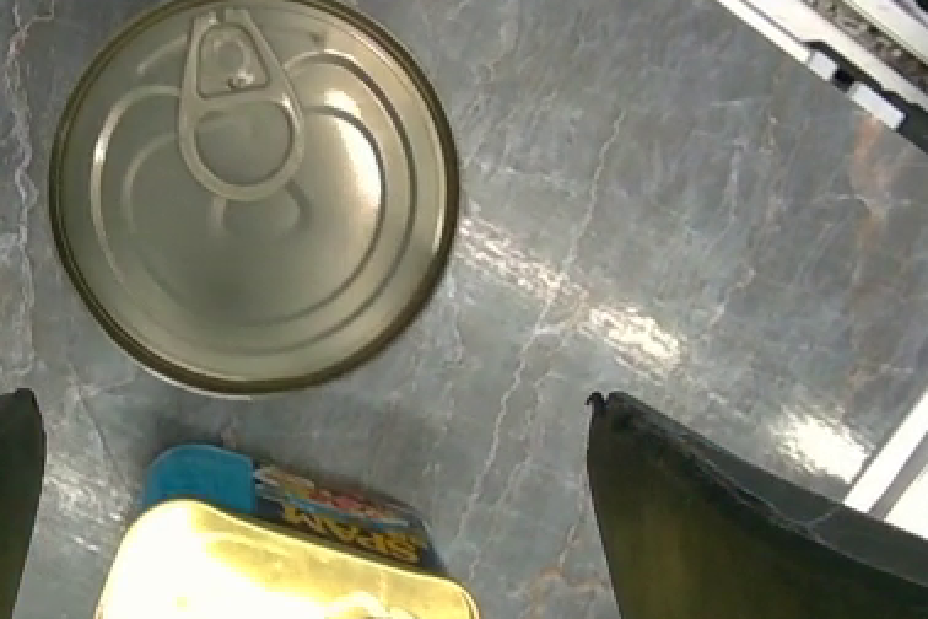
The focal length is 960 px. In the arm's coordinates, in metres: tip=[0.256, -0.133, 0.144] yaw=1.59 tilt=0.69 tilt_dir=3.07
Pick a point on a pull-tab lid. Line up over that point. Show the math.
Pull-tab lid: at (256, 155)
Spot straight below the gripper: (300, 373)
Offset right in the image ≈ -0.008 m
Offset up in the image ≈ 0.041 m
Image right, in the arm's axes = (cos(yaw), sin(yaw)) = (cos(1.59), sin(1.59)) = (-0.019, 1.000)
Image up, in the arm's axes = (-sin(yaw), cos(yaw)) = (-1.000, -0.019)
Move = offset right × image right + offset up × image up = -0.008 × (-0.019, 1.000) + 0.041 × (-1.000, -0.019) = (-0.041, -0.009) m
Goal = tip + move = (0.256, -0.133) + (-0.041, -0.009) = (0.215, -0.142) m
Length of the move = √((-0.041)² + (-0.009)²) = 0.042 m
Lined up already (within 0.02 m)? 0.042 ≥ 0.02, so no
